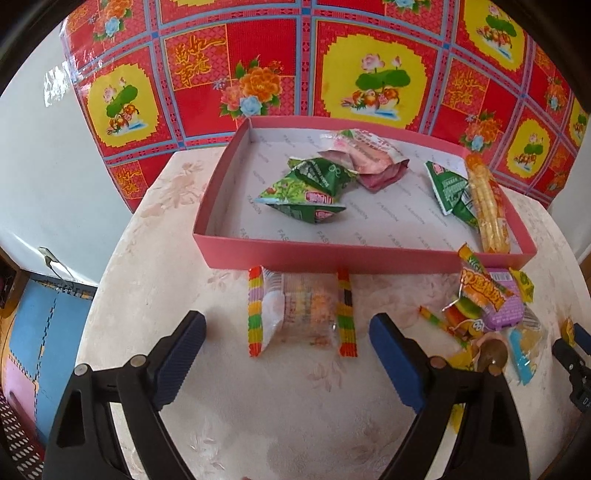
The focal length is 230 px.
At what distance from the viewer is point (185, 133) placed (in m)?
0.22

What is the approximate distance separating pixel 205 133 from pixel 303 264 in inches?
7.90

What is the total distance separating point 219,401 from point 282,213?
0.422 ft

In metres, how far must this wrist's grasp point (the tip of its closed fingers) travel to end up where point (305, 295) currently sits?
0.03

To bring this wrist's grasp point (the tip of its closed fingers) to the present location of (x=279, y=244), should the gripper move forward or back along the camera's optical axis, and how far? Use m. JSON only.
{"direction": "back", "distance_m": 0.020}

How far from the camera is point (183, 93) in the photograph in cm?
17.7

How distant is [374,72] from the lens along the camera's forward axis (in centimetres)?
15.9

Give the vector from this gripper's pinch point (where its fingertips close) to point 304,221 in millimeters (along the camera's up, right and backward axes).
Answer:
(56, 13, -28)

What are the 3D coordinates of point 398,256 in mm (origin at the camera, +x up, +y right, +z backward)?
(-3, 62, -114)

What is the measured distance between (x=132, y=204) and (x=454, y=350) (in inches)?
16.95

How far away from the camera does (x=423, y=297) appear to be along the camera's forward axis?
123mm

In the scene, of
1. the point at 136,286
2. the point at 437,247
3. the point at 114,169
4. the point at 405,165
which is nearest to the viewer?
the point at 136,286

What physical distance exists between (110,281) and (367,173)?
209mm

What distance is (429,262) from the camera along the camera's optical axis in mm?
117

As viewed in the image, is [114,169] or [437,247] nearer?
[437,247]

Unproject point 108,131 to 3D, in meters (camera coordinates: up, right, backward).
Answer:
(0.157, -0.231, -0.195)

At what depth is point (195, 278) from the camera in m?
0.13

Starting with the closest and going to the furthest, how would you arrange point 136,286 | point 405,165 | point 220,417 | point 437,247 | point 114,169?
point 220,417, point 136,286, point 437,247, point 405,165, point 114,169

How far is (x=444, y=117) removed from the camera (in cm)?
18.0

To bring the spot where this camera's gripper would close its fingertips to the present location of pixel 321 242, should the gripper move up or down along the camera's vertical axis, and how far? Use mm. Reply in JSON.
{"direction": "up", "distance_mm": 41}

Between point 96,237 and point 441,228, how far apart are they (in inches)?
24.72

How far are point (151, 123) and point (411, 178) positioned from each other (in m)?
0.30

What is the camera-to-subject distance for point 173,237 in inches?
5.91

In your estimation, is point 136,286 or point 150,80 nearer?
point 136,286

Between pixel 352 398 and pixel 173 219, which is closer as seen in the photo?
pixel 352 398

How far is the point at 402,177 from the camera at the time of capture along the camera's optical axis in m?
0.20

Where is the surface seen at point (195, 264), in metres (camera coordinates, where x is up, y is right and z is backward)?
(-0.008, -0.059, -0.138)
